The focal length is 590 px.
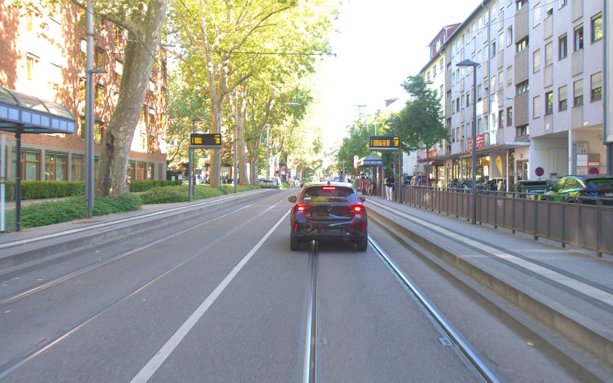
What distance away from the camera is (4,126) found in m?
13.0

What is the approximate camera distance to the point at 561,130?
32889 mm

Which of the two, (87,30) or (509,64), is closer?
(87,30)

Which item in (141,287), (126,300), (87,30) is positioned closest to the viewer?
(126,300)

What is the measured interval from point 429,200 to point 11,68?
27.4m

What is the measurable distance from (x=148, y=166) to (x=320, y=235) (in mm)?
57722

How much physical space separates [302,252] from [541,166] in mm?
29699

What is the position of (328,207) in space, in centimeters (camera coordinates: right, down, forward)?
(46, 32, 1214)

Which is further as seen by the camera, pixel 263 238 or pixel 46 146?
pixel 46 146

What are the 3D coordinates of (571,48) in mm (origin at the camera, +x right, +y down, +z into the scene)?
(14384, -7423, 31458)

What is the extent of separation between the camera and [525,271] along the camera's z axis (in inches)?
301

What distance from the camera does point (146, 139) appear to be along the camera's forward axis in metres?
66.2

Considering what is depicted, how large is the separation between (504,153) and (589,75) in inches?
679

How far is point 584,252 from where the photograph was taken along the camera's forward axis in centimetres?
1004

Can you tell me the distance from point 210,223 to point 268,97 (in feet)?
160

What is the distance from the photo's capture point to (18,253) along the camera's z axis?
9.71 meters

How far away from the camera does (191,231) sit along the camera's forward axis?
686 inches

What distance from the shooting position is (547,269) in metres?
7.80

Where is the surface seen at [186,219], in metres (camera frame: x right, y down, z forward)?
(-4.21, 0.94, 20.77)

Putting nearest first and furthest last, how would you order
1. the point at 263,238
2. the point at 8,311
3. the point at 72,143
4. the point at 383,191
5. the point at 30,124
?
the point at 8,311
the point at 30,124
the point at 263,238
the point at 383,191
the point at 72,143

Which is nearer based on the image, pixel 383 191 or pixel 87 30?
pixel 87 30

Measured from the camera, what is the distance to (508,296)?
22.8 ft

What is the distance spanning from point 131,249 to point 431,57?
65.9m
